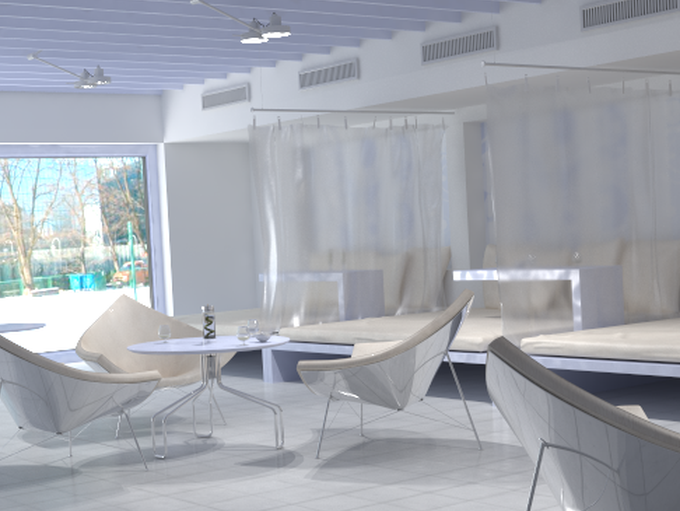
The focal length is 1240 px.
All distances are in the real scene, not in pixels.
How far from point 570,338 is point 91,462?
2770 mm

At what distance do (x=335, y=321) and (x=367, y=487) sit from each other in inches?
168

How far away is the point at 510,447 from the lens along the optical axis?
234 inches

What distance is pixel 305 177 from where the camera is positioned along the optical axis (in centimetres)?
915

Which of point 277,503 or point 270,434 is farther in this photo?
point 270,434

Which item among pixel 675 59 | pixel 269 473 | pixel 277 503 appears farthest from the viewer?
pixel 675 59

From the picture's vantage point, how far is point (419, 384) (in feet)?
19.3

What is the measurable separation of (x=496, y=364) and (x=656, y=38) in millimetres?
4782

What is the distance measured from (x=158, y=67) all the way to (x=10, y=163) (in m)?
3.26

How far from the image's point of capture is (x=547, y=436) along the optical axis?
130 inches

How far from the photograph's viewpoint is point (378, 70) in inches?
371

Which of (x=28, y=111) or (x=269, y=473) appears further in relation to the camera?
(x=28, y=111)

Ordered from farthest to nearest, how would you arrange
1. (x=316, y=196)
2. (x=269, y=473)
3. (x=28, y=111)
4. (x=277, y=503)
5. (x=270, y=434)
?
(x=28, y=111)
(x=316, y=196)
(x=270, y=434)
(x=269, y=473)
(x=277, y=503)

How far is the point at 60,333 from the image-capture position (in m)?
12.9

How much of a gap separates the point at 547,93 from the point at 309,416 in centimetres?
239

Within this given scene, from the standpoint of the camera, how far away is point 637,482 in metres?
3.16

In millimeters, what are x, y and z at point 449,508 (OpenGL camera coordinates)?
(407, -947, -4689)

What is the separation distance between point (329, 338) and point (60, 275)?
5370mm

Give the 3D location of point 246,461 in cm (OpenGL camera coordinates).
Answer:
(-44, -97, -583)

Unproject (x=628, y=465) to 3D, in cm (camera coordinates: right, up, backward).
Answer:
(71, -52, -314)

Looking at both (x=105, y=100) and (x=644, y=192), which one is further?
(x=105, y=100)

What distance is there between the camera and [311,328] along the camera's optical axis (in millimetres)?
8671

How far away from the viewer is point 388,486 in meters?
5.14
